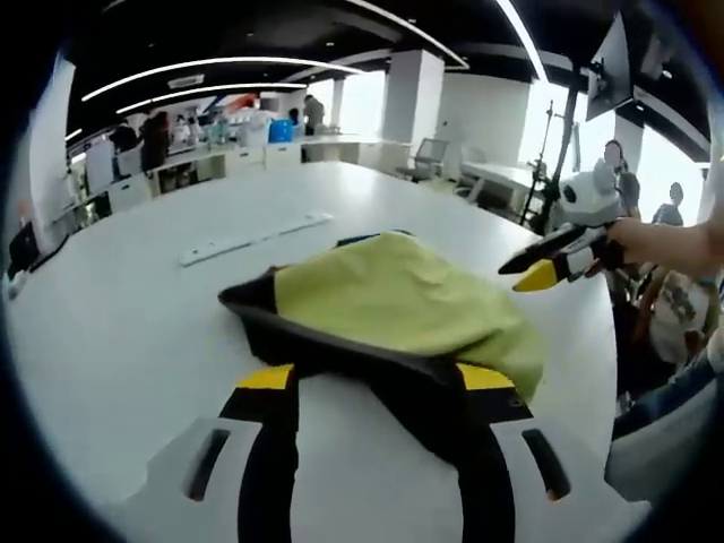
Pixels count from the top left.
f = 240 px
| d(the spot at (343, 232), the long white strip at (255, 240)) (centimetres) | 15.7 |
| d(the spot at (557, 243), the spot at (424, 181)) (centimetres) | 312.4 |
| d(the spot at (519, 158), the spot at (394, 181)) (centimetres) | 395.8 |
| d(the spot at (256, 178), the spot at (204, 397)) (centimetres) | 76.8 |
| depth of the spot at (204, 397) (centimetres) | 14.6 |
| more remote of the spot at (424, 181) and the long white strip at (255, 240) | spot at (424, 181) |
